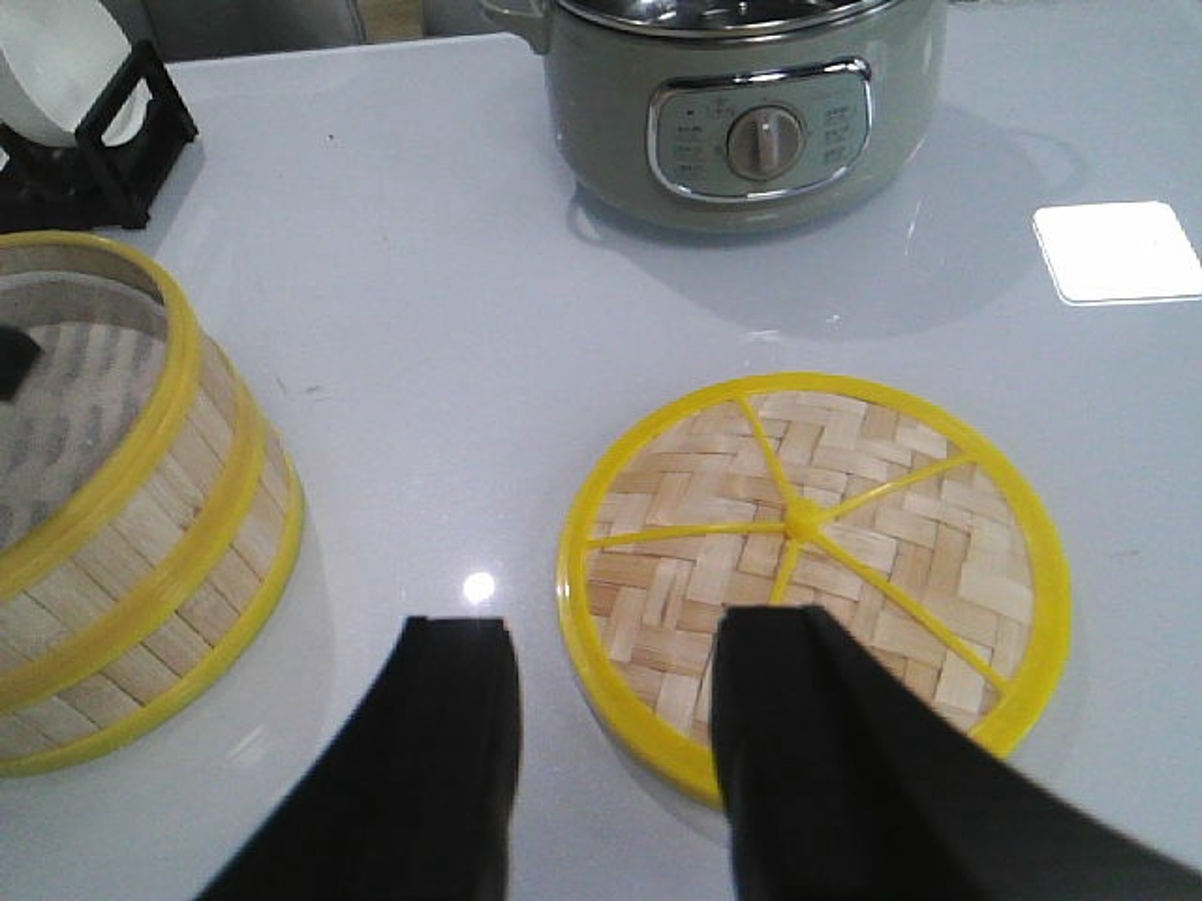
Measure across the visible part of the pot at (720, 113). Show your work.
True span ~ 22.0 cm
Edges: (553, 116), (928, 116)
Apparent span = 928 - 553 = 375 px
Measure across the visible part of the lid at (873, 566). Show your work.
True span ~ 21.6 cm
Edges: (562, 619), (1057, 535)
Apparent span = sqrt((1057 - 562)**2 + (619 - 535)**2) = 502 px
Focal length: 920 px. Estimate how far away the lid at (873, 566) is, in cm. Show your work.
Distance from the camera = focal length * true span / apparent span = 920 * 21.6 / 502 = 39.6 cm
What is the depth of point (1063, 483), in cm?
43.9
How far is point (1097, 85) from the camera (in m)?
0.629
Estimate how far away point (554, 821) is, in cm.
36.8
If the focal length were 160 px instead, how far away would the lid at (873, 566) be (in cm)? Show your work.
Distance from the camera = focal length * true span / apparent span = 160 * 21.6 / 502 = 6.9 cm
